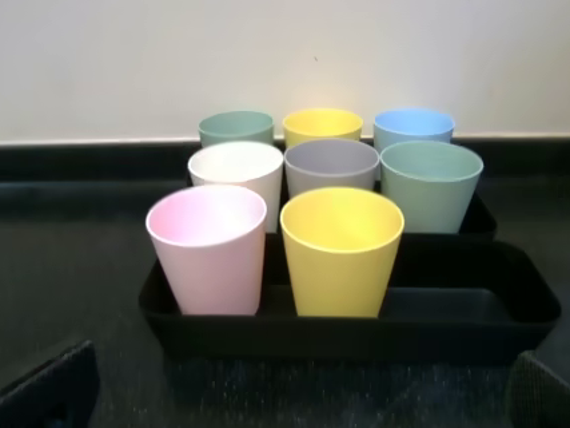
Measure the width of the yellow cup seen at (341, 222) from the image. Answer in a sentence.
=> The width across the yellow cup seen at (341, 222) works out to 0.063 metres.
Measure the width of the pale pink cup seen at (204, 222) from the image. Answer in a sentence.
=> The width across the pale pink cup seen at (204, 222) works out to 0.066 metres.
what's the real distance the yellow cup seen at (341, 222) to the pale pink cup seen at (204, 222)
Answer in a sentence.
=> The yellow cup seen at (341, 222) and the pale pink cup seen at (204, 222) sit about 0.094 metres from each other.
